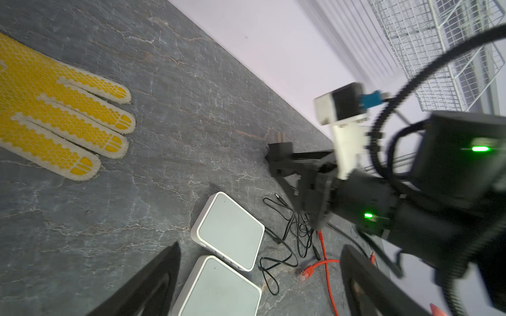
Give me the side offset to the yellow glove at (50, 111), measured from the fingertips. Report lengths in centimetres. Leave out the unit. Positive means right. -21.3
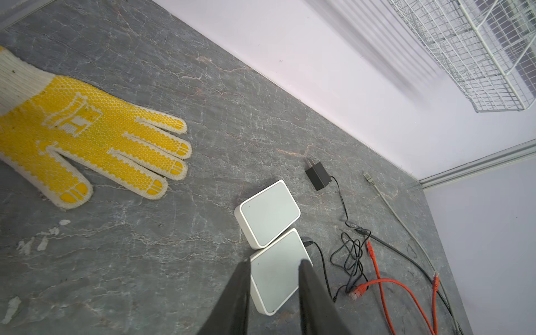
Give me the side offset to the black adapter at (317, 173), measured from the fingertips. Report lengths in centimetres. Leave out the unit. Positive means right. 10.2
